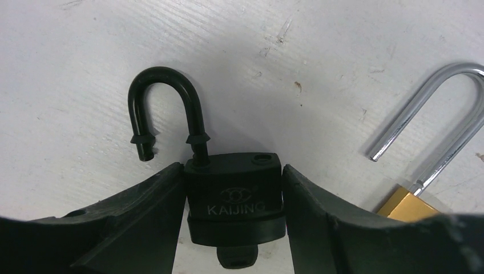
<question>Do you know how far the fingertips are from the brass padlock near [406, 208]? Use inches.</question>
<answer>4.6 in</answer>
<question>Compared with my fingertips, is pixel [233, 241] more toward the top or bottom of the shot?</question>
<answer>bottom</answer>
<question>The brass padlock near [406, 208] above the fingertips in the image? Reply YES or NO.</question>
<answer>NO</answer>
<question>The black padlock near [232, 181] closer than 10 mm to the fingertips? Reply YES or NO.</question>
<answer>NO</answer>
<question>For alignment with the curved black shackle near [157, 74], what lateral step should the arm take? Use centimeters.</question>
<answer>left by 3.8 cm</answer>
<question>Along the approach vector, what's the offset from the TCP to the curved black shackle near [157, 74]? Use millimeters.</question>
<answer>25 mm</answer>
